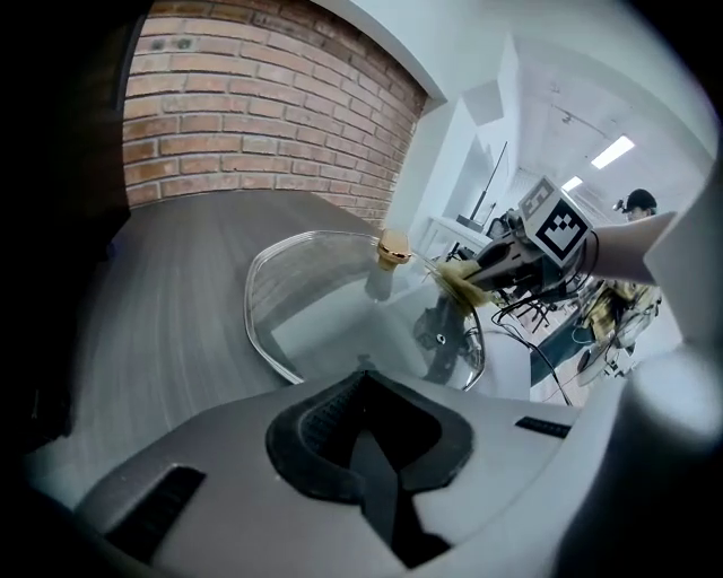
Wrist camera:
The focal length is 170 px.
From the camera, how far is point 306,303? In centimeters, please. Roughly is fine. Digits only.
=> 17
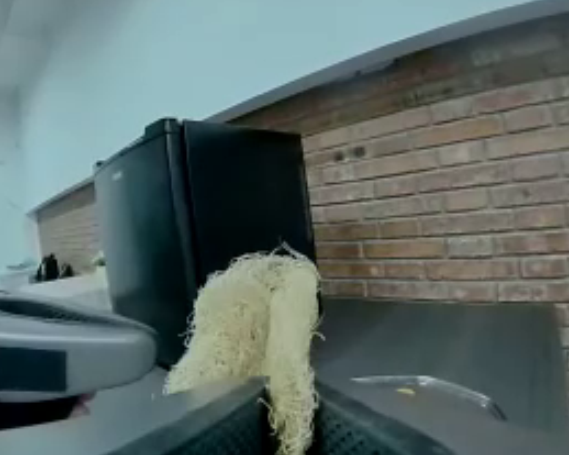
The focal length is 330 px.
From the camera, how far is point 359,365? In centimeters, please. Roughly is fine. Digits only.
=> 59
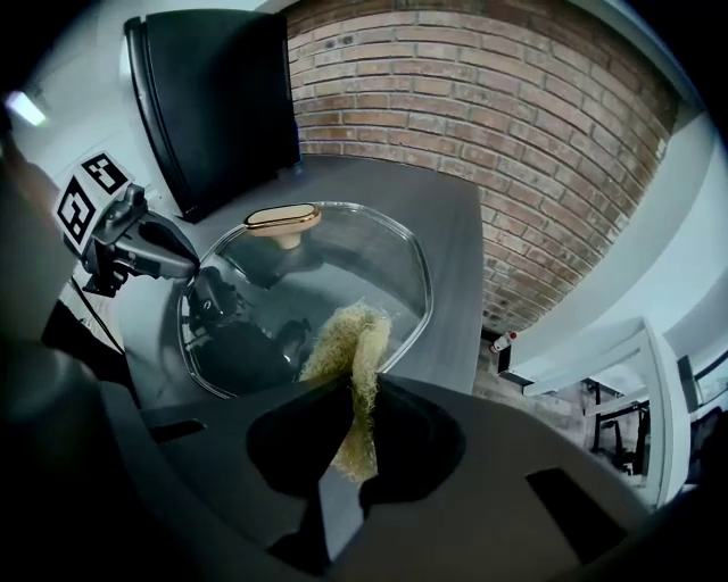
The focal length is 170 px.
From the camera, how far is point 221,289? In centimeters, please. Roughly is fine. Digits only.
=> 17
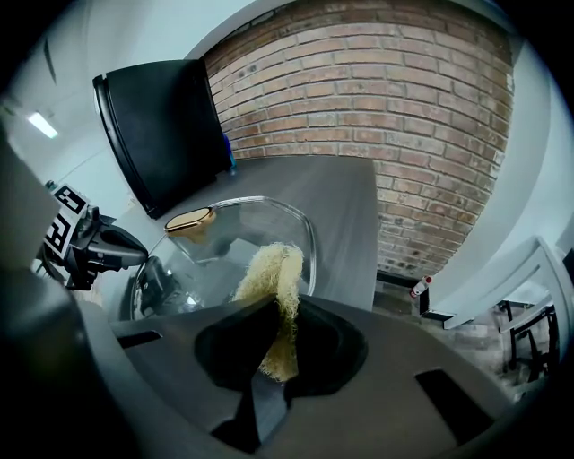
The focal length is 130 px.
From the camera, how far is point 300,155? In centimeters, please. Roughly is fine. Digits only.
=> 59
